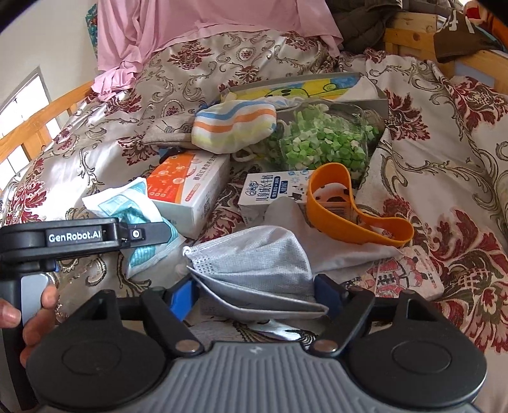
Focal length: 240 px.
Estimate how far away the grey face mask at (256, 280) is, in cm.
13.8
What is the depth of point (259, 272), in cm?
13.0
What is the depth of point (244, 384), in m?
0.04
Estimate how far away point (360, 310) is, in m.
0.07
